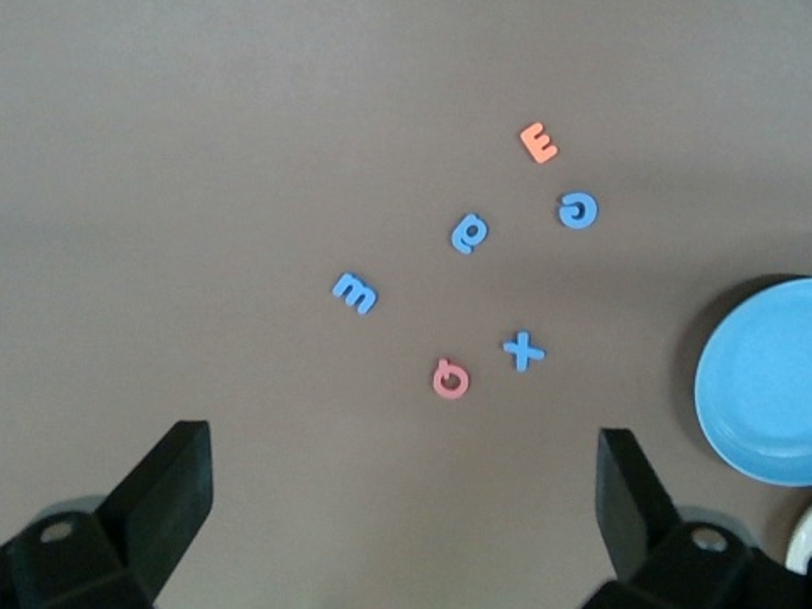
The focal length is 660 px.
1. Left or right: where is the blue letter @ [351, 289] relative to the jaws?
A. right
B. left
B
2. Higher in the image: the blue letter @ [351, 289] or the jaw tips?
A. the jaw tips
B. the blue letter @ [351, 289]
B
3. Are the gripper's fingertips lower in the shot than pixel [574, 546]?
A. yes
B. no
B
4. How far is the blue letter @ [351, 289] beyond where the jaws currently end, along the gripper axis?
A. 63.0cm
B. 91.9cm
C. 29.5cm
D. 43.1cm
D
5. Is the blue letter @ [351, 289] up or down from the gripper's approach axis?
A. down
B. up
A
